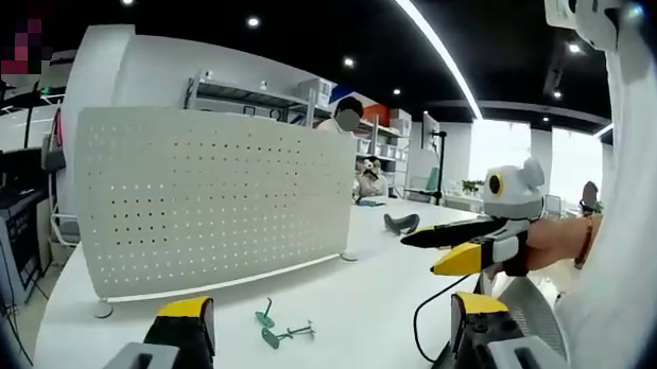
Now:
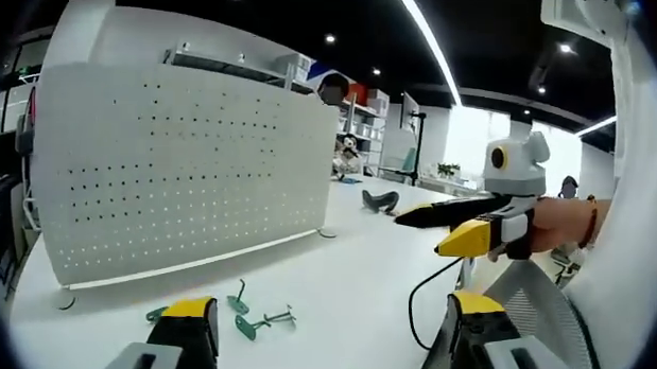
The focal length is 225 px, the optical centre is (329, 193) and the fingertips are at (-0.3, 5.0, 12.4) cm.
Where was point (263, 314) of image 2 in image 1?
[286, 328]
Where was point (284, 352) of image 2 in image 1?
[304, 361]
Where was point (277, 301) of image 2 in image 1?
[300, 317]
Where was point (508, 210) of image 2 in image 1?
[501, 233]
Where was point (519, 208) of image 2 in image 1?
[512, 231]
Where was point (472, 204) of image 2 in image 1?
[472, 226]
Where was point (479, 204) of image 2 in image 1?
[478, 226]
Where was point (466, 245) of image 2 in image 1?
[459, 266]
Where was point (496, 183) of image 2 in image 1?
[493, 207]
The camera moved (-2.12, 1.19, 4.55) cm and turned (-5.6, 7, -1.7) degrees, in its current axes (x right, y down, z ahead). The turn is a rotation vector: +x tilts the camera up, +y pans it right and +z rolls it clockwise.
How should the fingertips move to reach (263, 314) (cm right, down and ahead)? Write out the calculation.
Match in image 1: (286, 328)
Lens distortion: too large to triangulate
Depth ≈ 30.0 cm
Right of the camera ≈ -10.1 cm
Down from the camera ≈ 18.6 cm
Offset = (right, down, depth) - fingertips = (-10.1, 18.6, 30.0) - (-0.3, 5.0, 12.4) = (-9.8, 13.6, 17.6) cm
Between the fingers? no
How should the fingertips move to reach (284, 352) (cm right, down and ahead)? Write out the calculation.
Match in image 1: (304, 361)
Lens distortion: too large to triangulate
Depth ≈ 23.4 cm
Right of the camera ≈ -5.7 cm
Down from the camera ≈ 20.6 cm
Offset = (right, down, depth) - fingertips = (-5.7, 20.6, 23.4) - (-0.3, 5.0, 12.4) = (-5.4, 15.6, 11.0) cm
Between the fingers? no
